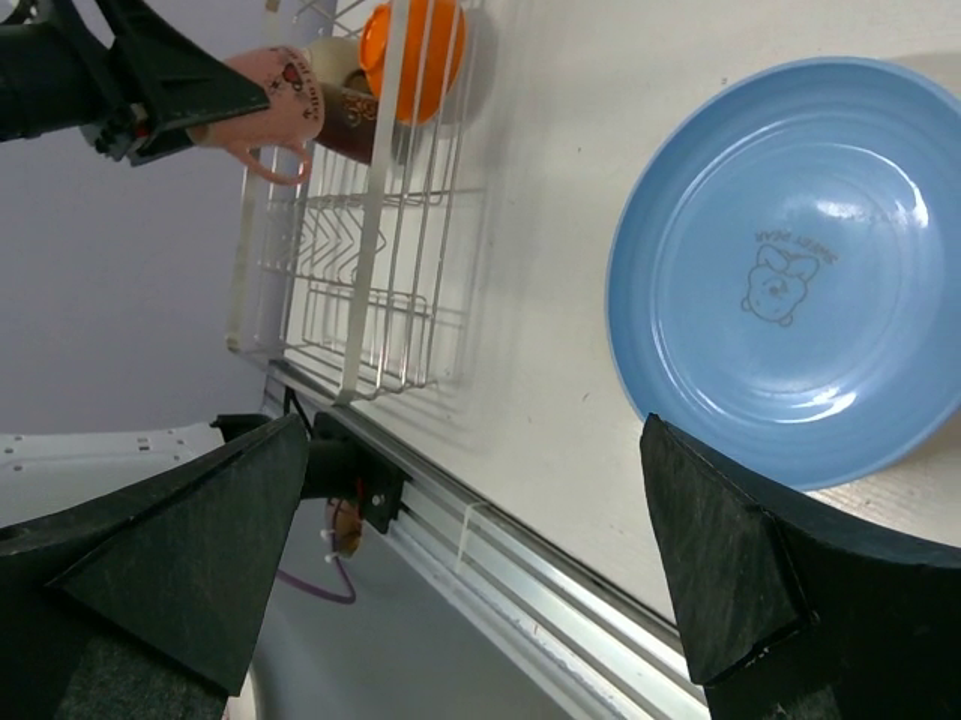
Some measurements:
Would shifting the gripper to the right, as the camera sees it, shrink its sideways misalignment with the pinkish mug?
No

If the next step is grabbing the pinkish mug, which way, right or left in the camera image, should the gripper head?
Left

